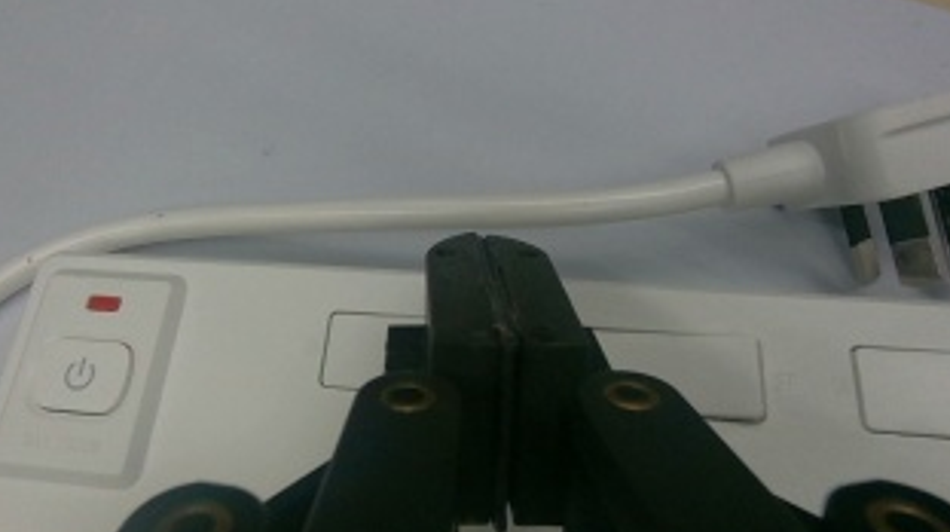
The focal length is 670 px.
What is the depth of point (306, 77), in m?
0.17
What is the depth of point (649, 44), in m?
0.17
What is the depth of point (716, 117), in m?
0.16
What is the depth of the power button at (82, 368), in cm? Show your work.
Real size ~ 1.3 cm
Edge pixels: (82, 340), (82, 414)
Apparent size = 414 - 340 = 74 px
Depth = focal length * real size / apparent size = 670 * 1.3 / 74 = 11.8 cm
